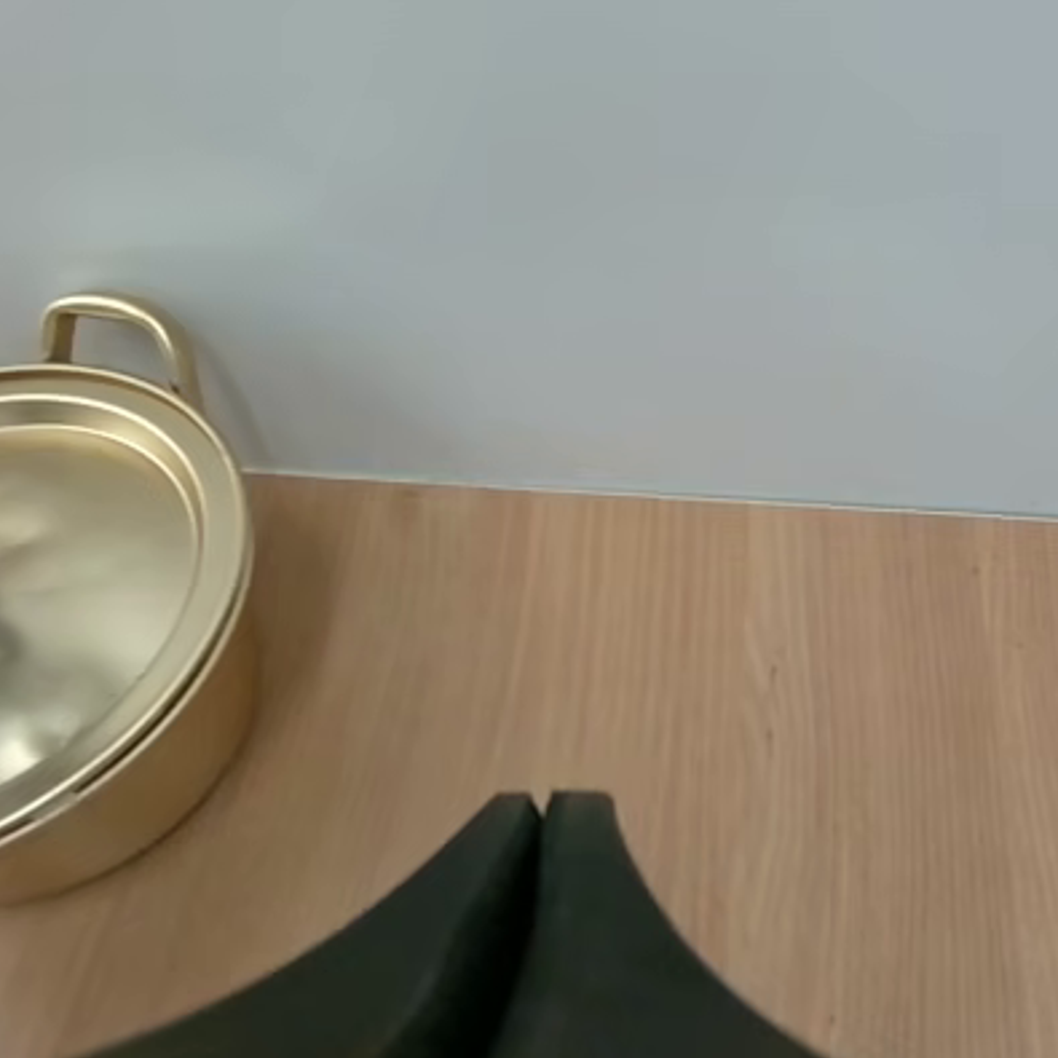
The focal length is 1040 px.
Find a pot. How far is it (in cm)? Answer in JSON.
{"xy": [46, 708], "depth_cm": 26.5}
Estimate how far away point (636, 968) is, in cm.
7.7
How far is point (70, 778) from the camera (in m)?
0.253
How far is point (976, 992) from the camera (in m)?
0.289
